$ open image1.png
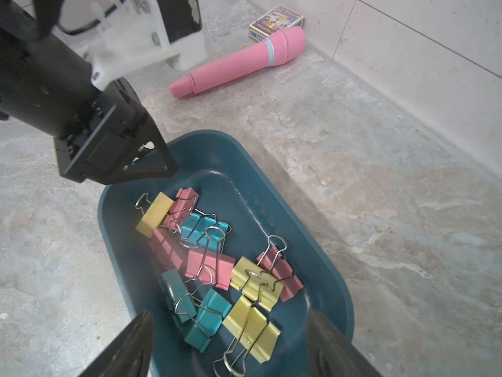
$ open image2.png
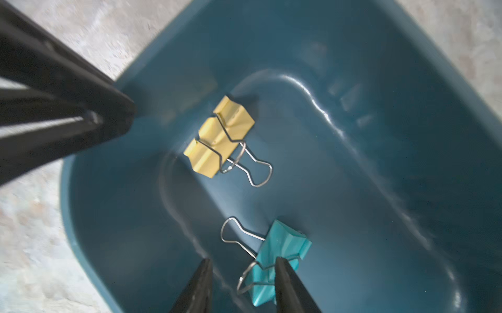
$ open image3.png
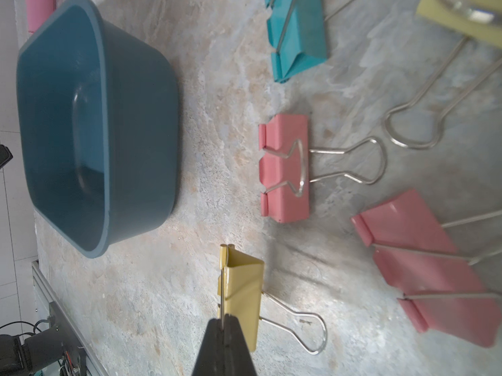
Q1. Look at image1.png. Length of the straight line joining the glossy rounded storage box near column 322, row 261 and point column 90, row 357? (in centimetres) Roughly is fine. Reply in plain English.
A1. My estimate is 25 cm.

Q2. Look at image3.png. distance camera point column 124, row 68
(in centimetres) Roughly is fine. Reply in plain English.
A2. 13 cm.

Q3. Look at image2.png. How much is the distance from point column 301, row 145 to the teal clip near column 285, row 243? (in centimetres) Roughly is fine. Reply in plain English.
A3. About 7 cm, straight-line.

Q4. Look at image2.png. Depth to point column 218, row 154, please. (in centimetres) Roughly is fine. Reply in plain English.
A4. Estimated at 13 cm.

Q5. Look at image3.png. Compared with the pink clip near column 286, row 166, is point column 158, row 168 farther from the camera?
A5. yes

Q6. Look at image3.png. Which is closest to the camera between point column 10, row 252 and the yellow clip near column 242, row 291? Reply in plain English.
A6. Closer: the yellow clip near column 242, row 291

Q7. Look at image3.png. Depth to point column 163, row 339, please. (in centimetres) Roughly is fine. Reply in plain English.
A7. Roughly 23 cm.

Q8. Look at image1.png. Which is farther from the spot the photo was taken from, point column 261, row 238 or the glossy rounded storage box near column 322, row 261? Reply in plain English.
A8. The farther one is point column 261, row 238.

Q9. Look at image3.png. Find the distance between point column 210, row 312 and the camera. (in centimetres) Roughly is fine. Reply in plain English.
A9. Depth: 18 cm.

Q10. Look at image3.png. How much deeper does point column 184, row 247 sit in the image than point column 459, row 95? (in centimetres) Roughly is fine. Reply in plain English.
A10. Close to 10 cm.

